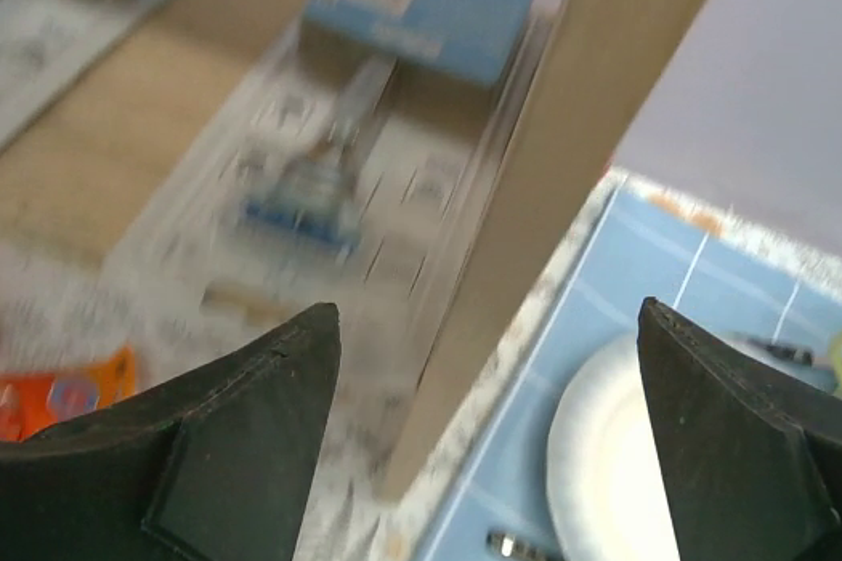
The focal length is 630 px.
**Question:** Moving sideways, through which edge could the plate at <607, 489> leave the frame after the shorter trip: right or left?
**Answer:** Right

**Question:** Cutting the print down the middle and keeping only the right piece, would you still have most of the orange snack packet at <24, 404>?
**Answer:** No

